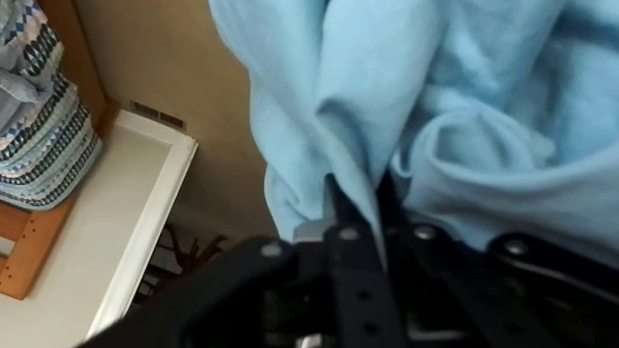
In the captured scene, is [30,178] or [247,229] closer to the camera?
[30,178]

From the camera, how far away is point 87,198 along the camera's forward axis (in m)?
2.317

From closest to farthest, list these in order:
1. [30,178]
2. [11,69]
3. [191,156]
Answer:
[11,69] < [30,178] < [191,156]

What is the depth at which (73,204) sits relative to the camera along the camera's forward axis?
2.302 metres

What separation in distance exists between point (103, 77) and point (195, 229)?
2.107 metres

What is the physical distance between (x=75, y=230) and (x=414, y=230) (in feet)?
7.821

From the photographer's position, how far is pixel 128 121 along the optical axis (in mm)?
2425

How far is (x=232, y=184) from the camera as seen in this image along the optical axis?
9.595 feet

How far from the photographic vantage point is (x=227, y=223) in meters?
3.667

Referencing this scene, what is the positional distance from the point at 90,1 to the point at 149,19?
20.1 centimetres

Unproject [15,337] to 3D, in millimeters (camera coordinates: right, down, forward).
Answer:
(-1164, 649, 2139)

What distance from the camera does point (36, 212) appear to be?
87.73 inches

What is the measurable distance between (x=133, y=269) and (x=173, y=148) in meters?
0.560

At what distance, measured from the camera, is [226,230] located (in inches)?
151.13

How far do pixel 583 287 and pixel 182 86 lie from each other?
2016 millimetres

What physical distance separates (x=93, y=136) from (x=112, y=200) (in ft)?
1.167

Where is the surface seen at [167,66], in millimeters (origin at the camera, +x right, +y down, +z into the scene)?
(-503, -381, 1902)

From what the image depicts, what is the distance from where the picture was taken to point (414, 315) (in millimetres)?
125

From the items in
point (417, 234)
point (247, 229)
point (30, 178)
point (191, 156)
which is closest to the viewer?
point (417, 234)

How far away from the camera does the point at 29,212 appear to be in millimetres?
2250

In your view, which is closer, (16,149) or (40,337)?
(16,149)

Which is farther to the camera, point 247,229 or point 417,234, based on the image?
point 247,229

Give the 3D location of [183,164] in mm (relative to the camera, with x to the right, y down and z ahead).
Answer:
(-570, -41, 2465)
